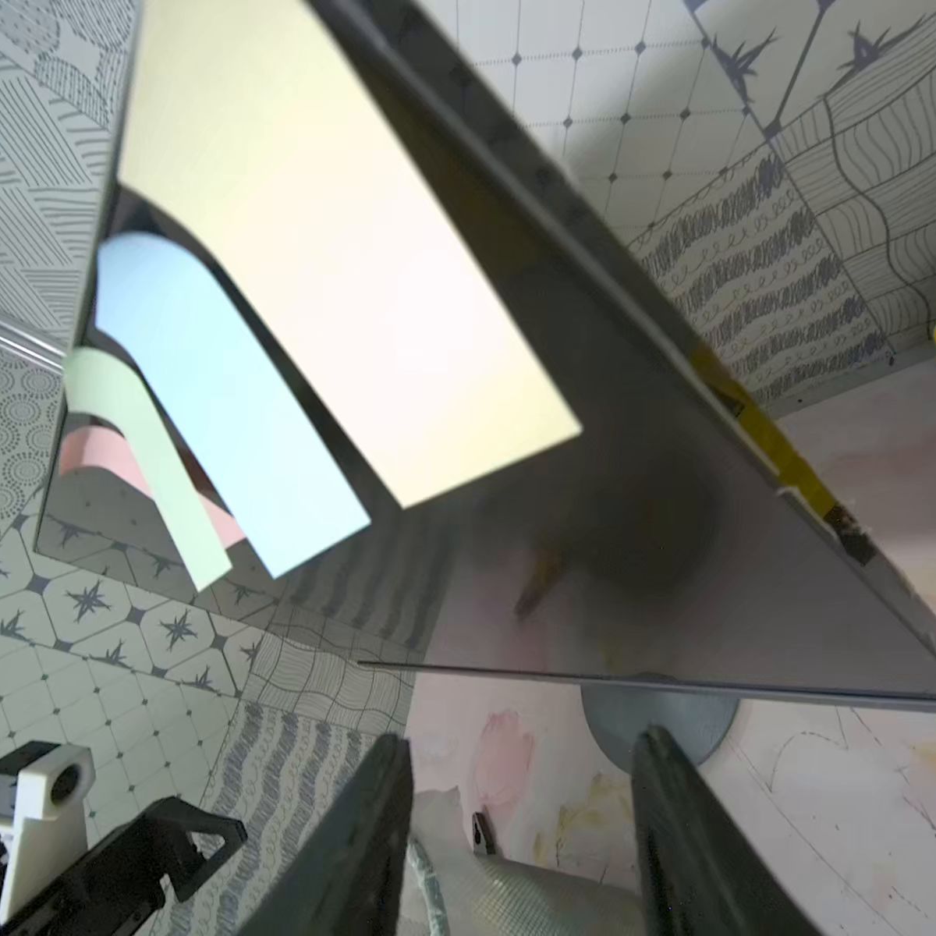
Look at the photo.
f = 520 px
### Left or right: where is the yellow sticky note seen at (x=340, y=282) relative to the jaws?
For the yellow sticky note seen at (x=340, y=282), it's left.

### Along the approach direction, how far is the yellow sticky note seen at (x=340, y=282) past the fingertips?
Around 28 millimetres to go.

